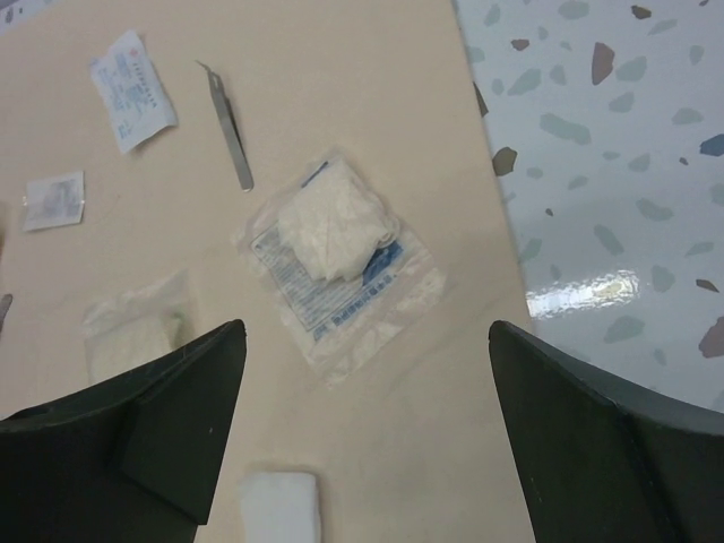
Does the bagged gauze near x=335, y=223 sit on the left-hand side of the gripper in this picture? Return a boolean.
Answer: true
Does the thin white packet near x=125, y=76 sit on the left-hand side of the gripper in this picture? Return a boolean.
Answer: true
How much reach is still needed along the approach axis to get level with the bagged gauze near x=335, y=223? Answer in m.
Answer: That'd be 0.125 m.
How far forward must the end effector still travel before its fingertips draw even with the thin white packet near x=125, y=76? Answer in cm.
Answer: About 29.3 cm.
